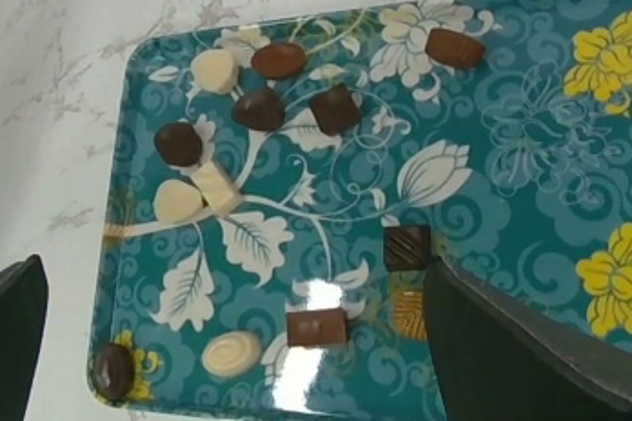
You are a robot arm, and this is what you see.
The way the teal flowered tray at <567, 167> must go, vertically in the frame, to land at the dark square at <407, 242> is down.
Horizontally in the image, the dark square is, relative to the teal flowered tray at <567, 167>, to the left.
